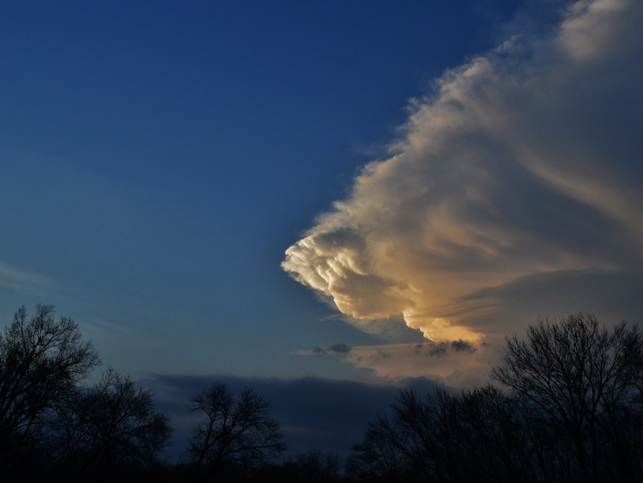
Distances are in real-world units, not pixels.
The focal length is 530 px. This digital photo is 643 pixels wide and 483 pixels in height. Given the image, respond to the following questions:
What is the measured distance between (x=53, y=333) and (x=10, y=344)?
2.95m

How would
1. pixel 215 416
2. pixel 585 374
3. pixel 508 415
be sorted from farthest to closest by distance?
pixel 215 416
pixel 508 415
pixel 585 374

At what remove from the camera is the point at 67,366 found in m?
39.1

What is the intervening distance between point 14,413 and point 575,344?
1474 inches

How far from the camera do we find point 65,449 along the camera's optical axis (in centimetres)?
4586

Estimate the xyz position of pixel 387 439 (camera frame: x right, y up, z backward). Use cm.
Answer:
(845, -2510, -6730)

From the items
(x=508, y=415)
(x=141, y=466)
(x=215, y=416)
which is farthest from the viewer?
(x=215, y=416)

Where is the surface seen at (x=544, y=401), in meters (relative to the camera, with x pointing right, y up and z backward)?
(14.36, -10.26, -33.71)

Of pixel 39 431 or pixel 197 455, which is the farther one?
pixel 197 455

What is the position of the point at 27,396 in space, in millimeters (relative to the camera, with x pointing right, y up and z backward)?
(-20089, -10557, -36923)

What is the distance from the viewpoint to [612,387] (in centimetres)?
3278

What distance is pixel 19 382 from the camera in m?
37.2

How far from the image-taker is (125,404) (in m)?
53.5

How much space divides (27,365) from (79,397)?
1216 cm

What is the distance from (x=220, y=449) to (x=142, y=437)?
15224 mm

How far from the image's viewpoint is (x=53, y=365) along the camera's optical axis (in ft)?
127

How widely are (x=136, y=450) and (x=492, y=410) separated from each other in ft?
104

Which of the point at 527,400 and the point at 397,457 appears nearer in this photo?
the point at 527,400

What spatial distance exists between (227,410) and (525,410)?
37.3m

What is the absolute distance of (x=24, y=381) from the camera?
3737 cm

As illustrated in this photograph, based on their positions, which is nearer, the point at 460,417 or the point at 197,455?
the point at 460,417

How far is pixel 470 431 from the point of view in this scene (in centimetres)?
4719

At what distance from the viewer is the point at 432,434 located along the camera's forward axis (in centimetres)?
5435
